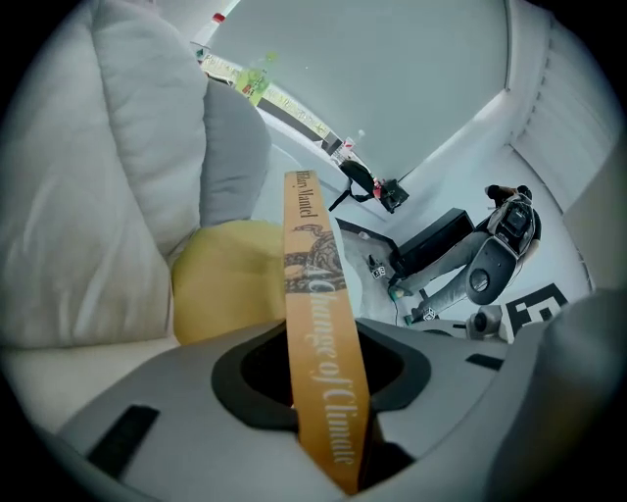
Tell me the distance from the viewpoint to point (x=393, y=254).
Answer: 200cm
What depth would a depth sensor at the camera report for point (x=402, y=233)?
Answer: 204cm
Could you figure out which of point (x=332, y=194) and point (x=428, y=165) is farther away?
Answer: point (x=428, y=165)
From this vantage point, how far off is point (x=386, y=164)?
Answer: 102cm
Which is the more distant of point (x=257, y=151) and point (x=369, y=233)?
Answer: point (x=369, y=233)
